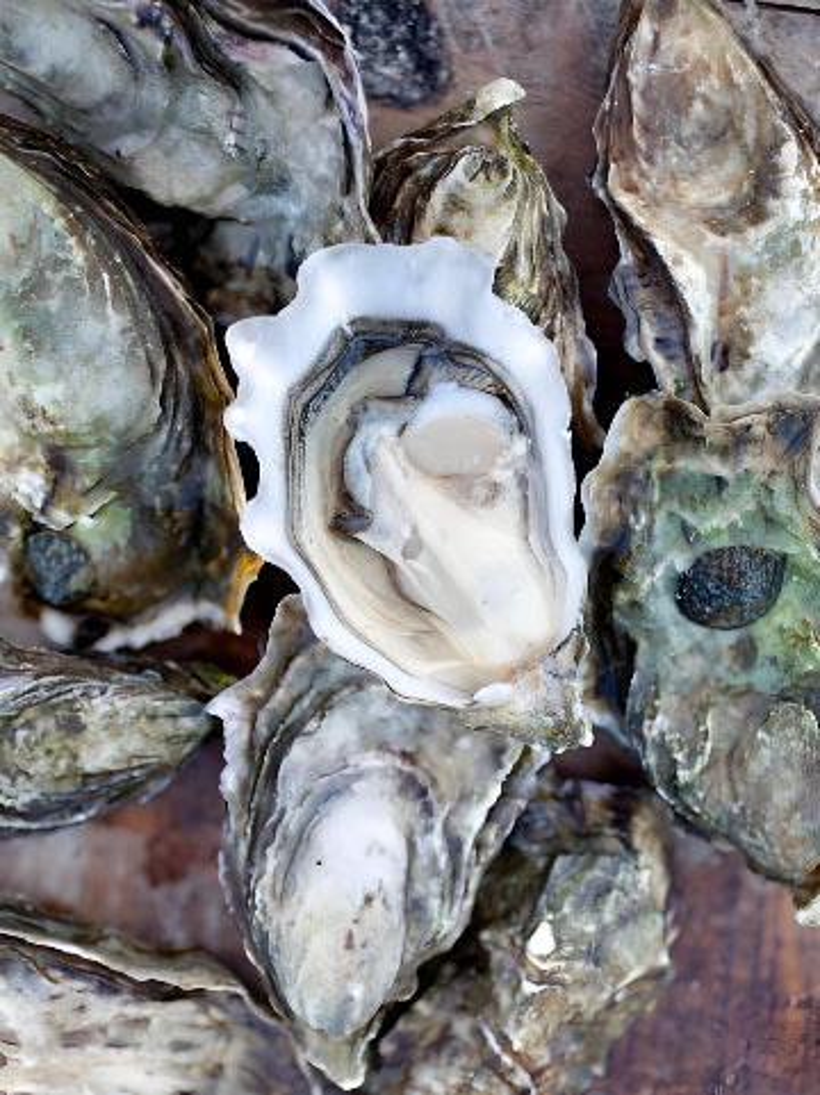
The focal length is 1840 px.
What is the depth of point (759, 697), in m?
0.357
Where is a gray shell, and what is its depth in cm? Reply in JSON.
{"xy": [354, 836], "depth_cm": 36.3}
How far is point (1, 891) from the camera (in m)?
0.384
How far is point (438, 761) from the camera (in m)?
0.366
